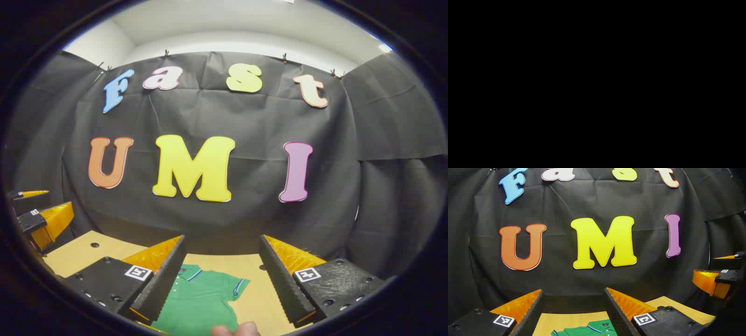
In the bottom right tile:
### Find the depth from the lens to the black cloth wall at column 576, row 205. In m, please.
0.70 m

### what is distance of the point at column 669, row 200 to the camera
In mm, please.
766 mm

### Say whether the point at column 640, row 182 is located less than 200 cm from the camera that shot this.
Yes

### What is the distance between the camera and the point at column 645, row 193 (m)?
0.75 m

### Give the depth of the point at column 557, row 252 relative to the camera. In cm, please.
65 cm

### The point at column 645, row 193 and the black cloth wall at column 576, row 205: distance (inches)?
21 in

